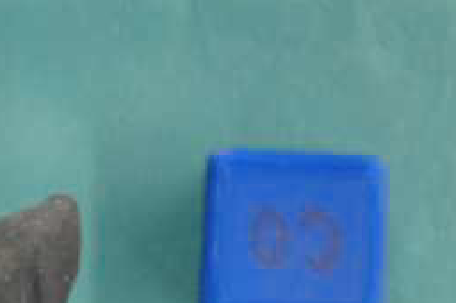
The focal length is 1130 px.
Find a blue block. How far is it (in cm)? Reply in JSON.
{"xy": [294, 220], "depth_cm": 24.1}
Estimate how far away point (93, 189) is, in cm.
28.5
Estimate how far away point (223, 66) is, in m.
0.288
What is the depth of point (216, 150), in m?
0.286
